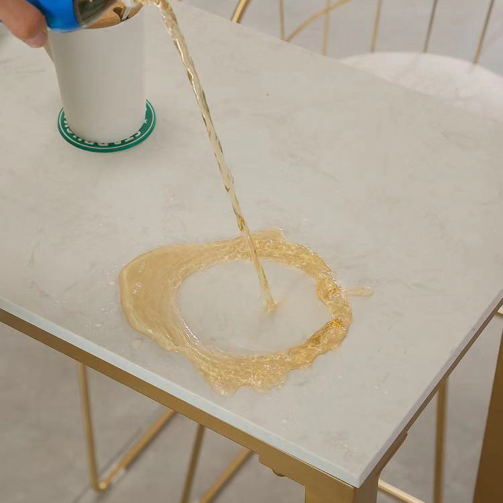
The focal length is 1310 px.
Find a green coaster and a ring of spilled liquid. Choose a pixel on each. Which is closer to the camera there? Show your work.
Green coaster: at (114, 144), depth ≈ 130.0 cm
Ring of spilled liquid: at (210, 360), depth ≈ 111.9 cm
Compare the depths: 111.9 < 130.0
Closer to the camera: ring of spilled liquid
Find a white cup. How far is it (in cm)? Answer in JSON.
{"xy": [102, 79], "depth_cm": 123.7}
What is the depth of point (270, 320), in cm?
115.6
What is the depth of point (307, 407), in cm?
108.1
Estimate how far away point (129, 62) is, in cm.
124.0
